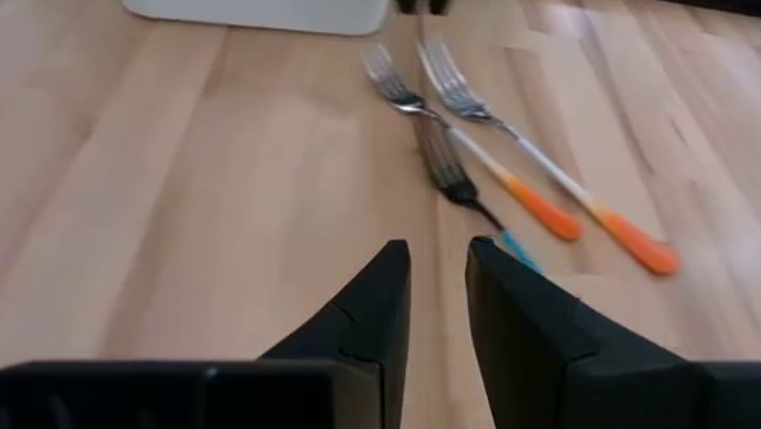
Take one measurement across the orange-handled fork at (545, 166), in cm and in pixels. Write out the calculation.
True size ≈ 21.4 cm
Edges: (419, 52), (665, 274)
Size in the image = √((665 − 419)² + (274 − 52)²) = 331 px
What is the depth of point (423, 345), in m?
0.213
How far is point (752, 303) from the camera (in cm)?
26.0
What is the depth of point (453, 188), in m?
0.273
